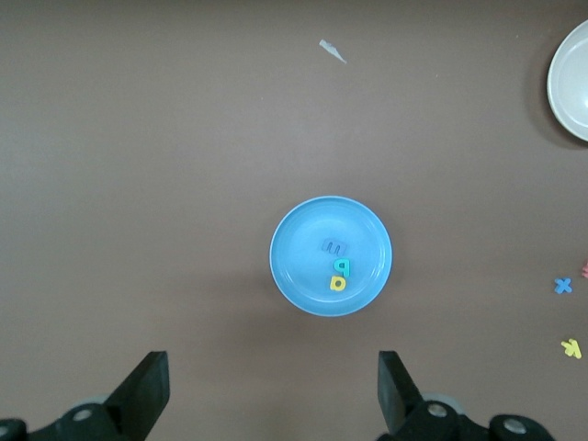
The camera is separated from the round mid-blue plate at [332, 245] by 59.1 centimeters.
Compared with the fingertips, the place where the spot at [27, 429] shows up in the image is lower.
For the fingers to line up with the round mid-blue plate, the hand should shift 6.8 centimeters right.
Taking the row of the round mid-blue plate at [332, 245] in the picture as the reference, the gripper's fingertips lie below it.
